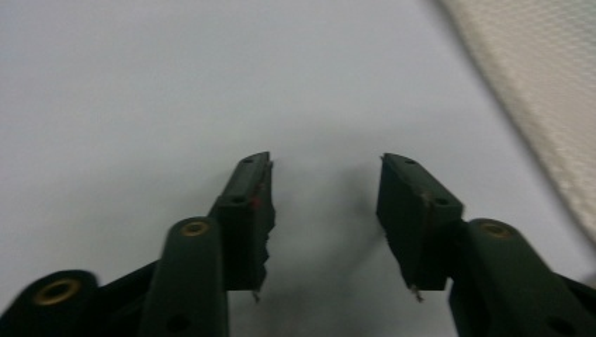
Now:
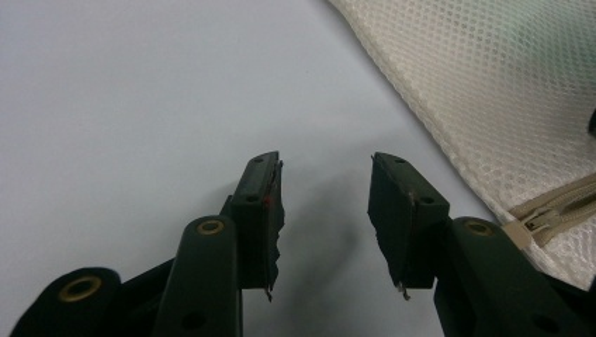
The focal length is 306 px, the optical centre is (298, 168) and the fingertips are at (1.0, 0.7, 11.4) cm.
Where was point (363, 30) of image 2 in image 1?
[472, 27]
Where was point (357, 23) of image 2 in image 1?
[465, 19]
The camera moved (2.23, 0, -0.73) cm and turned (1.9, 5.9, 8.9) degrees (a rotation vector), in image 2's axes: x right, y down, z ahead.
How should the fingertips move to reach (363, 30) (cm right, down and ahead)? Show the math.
In image 1: (472, 27)
Lens distortion: small
Corrected for the turn = (472, 27) rotated by (-1.9, -5.9, -8.9) degrees = (409, 24)
Disparity in x = 409 - 363 = 46 px
Pixels from centre = 409 - 298 = 111 px
Depth = (focal length × move right - pixels from centre × move ahead) / disparity = (306 × 2.23 - 111 × (-0.73)) / 46 = (682.38 - (-81.03)) / 46 = 763.41 / 46 = 16.6 cm
Right of the camera = (x - centre x) × depth / focal length = (363 - 298) × 16.6 / 306 = 3.5 cm
Down from the camera = (y - centre y) × depth / focal length = (30 - 168) × 16.6 / 306 = -7.5 cm
Offset = (right, down, depth) - fingertips = (3.5, -7.5, 16.6) - (1.0, 0.7, 11.4) = (2.5, -8.2, 5.2) cm
Between the fingers? no
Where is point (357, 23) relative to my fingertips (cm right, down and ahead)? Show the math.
In image 1: (465, 19)
Lens distortion: small
Corrected for the turn = (465, 19) rotated by (-1.9, -5.9, -8.9) degrees = (402, 17)
Disparity in x = 402 - 357 = 45 px
Pixels from centre = 402 - 298 = 104 px
Depth = (focal length × move right - pixels from centre × move ahead) / disparity = (306 × 2.23 - 104 × (-0.73)) / 45 = (682.38 - (-75.92)) / 45 = 758.3 / 45 = 16.9 cm
Right of the camera ≈ 3.3 cm
Down from the camera ≈ -8.1 cm
Offset = (right, down, depth) - fingertips = (3.3, -8.1, 16.9) - (1.0, 0.7, 11.4) = (2.3, -8.8, 5.5) cm
Between the fingers? no
